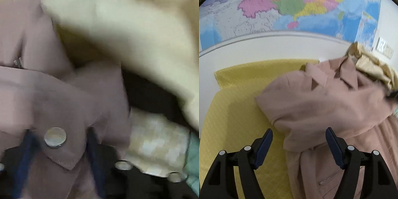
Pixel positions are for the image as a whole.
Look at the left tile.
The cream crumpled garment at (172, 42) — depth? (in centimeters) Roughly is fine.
16 centimeters.
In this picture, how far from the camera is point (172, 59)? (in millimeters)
155 millimeters.
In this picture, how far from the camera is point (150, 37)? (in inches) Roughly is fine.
6 inches.
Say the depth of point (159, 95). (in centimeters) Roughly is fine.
20 centimeters.
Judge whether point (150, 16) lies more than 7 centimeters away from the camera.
Yes.
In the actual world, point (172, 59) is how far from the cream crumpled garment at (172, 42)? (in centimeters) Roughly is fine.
2 centimeters.
